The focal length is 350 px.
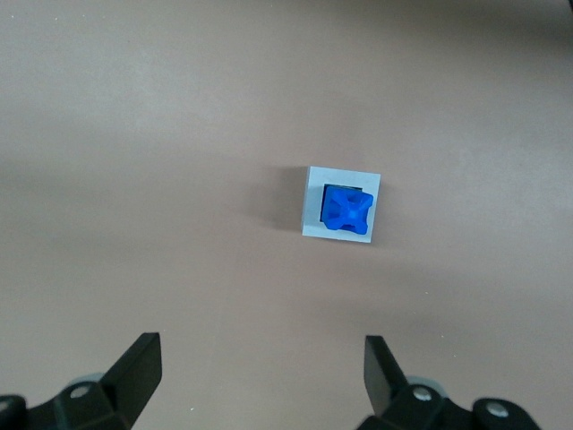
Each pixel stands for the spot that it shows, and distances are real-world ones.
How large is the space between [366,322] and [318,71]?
0.388 m

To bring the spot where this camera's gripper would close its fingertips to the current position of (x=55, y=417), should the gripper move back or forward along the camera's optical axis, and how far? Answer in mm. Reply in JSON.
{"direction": "back", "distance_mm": 66}

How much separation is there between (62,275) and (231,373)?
30.5cm

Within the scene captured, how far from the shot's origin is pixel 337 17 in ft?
1.581

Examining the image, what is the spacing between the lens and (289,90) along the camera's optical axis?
49.5cm

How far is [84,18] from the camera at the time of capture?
477 millimetres

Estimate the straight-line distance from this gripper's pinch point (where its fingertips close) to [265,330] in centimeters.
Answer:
41.2

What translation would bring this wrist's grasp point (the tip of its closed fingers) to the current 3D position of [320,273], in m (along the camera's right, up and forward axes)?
(0.057, -0.037, 0.379)

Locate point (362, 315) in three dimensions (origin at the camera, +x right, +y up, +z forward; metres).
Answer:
(0.113, -0.159, 0.545)

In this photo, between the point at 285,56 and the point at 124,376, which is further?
the point at 285,56

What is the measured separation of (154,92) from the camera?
0.492 meters

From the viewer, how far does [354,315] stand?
0.545 m

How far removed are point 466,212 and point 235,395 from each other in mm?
468

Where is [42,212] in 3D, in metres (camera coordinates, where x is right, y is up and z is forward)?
(-0.373, 0.004, 0.514)

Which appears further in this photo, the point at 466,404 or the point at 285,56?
the point at 466,404

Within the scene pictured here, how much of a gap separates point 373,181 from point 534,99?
29.3cm

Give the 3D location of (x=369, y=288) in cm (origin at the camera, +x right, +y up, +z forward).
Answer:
(12.3, -11.3, 53.9)

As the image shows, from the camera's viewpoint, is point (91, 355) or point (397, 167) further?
point (91, 355)

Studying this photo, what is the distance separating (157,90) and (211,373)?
1.456ft

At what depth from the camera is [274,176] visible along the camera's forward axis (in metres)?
0.512

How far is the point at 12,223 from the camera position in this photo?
1.691 ft

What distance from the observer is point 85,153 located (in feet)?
1.650

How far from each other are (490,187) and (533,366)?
1.016 feet

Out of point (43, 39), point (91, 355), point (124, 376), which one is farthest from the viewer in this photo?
point (91, 355)

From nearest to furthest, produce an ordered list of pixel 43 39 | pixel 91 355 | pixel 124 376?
pixel 124 376 < pixel 43 39 < pixel 91 355

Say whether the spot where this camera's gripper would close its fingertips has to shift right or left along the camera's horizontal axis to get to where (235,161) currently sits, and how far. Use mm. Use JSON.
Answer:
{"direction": "left", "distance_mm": 70}

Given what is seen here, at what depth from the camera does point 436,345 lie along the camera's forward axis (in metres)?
0.554
